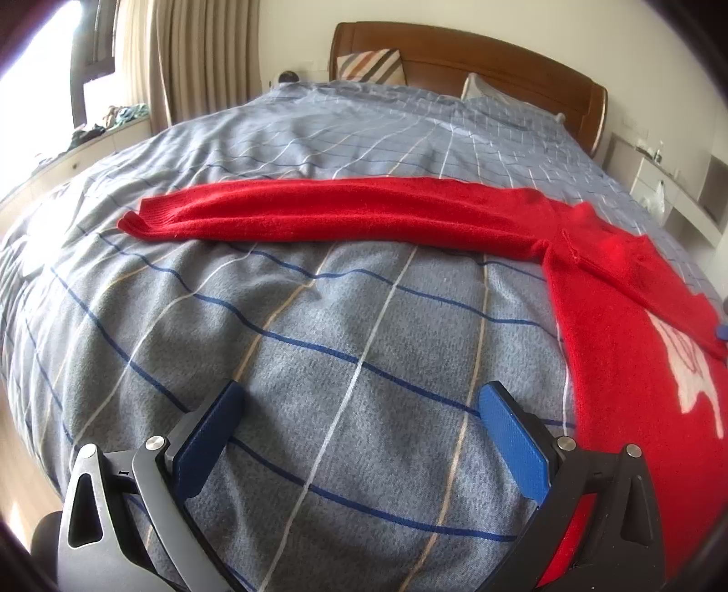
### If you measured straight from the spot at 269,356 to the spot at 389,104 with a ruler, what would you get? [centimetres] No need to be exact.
101 centimetres.

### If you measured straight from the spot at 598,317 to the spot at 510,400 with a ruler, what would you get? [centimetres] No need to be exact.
11 centimetres.

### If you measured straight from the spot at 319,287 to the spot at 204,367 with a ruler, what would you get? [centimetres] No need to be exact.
7 centimetres.

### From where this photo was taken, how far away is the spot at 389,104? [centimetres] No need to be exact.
81 centimetres.

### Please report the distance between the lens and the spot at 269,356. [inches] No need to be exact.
4 inches.

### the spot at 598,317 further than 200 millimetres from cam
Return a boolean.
False

